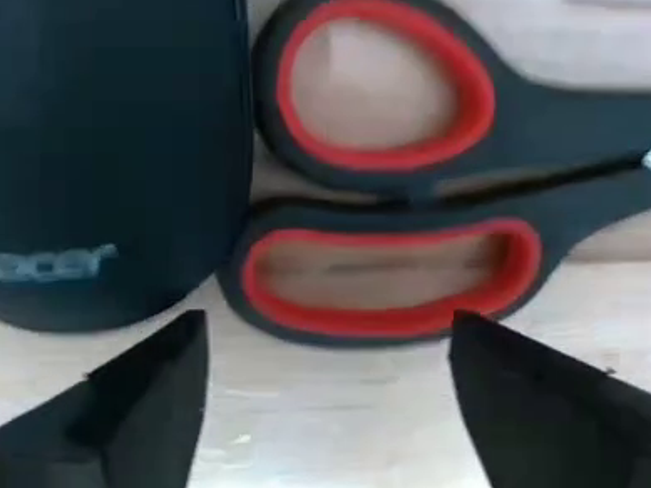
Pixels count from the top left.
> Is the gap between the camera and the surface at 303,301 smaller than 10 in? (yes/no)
Yes
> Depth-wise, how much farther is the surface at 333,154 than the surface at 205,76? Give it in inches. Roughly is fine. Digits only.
1
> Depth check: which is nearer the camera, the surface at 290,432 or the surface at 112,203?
surface at 112,203
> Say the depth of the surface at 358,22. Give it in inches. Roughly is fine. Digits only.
4
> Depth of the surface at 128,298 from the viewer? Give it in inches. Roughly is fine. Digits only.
4
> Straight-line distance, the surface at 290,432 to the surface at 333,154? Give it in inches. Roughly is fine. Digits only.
3
